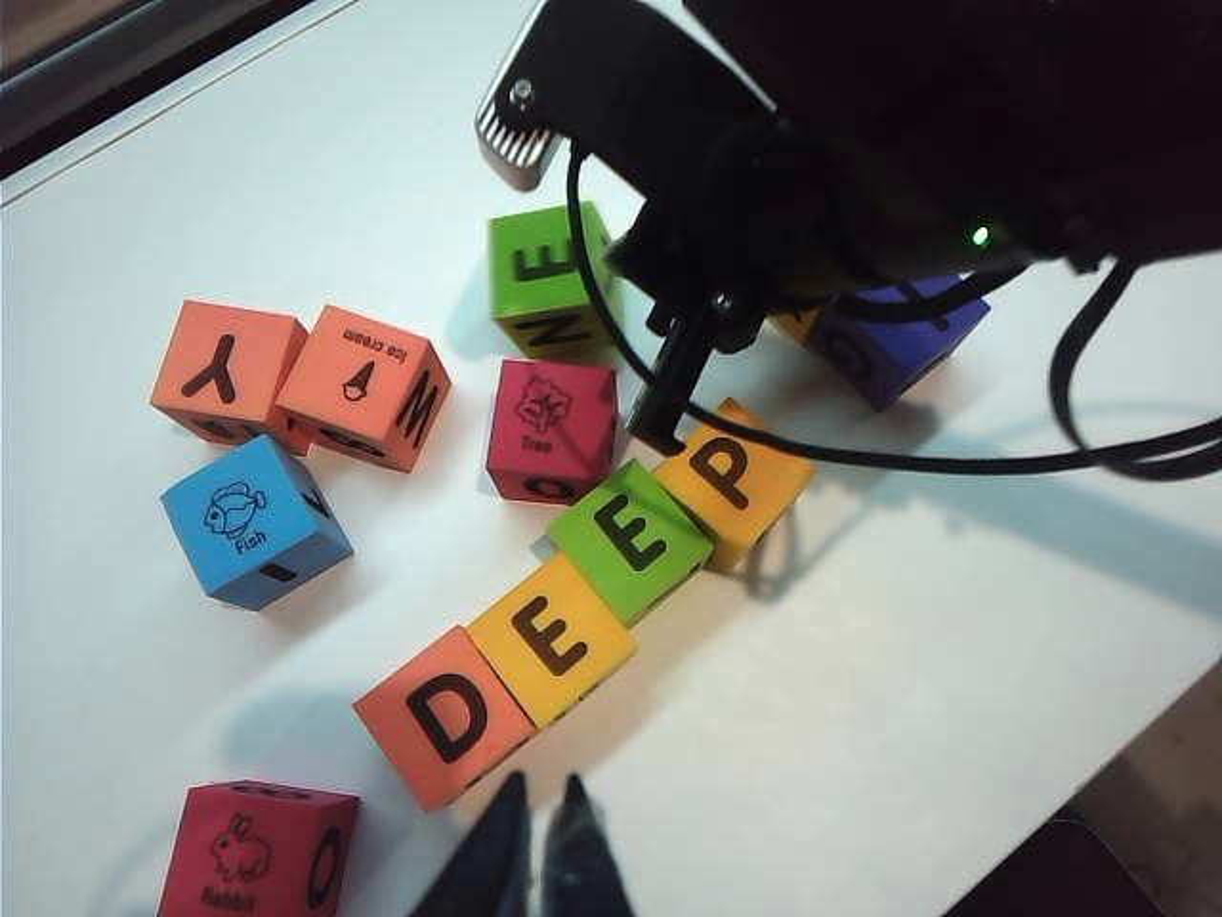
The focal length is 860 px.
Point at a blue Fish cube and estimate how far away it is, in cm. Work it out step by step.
Position in the image: (254, 522)
Edges: (216, 461), (291, 592)
Size in the image = √((291 - 216)² + (592 - 461)²) = 151 px
True size ≈ 6.8 cm
Depth = focal length × true size / size in the image = 860 × 6.8 / 151 = 38.7 cm
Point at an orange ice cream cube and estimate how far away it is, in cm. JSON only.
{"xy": [367, 383], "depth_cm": 37.6}
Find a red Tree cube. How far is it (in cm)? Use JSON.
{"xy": [556, 430], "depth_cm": 36.9}
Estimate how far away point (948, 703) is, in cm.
38.5
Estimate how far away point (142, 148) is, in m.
0.470
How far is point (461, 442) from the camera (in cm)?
42.1
